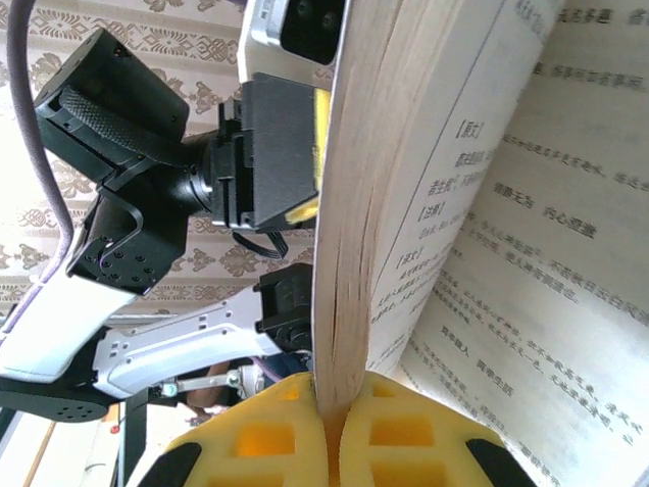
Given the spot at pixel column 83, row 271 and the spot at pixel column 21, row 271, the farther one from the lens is the spot at pixel column 21, row 271.
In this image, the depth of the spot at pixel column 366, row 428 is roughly 7 centimeters.
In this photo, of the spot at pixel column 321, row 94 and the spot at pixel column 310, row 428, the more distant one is the spot at pixel column 321, row 94.
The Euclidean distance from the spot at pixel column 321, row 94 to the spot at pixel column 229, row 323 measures 30 centimeters.
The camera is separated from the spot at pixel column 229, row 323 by 40 centimeters.
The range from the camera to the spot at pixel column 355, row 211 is 7 centimeters.
